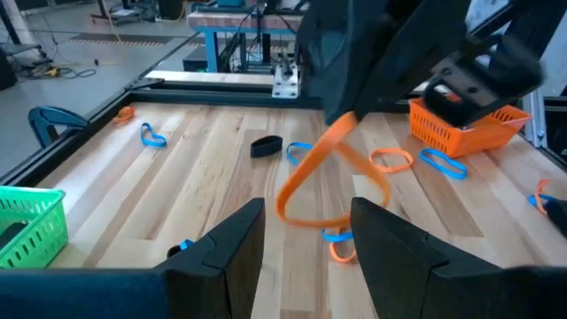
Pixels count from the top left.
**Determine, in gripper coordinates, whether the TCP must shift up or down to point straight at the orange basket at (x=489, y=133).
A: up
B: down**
B

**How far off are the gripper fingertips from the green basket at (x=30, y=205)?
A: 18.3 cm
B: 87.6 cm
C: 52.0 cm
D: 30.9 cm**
D

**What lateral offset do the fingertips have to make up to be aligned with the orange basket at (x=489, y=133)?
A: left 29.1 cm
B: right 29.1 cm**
B

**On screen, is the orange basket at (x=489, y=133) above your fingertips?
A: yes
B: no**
A

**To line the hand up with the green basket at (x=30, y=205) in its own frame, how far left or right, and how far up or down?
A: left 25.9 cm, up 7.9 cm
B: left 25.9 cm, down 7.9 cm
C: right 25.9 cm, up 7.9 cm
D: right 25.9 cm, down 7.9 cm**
B

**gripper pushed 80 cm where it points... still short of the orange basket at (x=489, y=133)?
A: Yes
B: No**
B

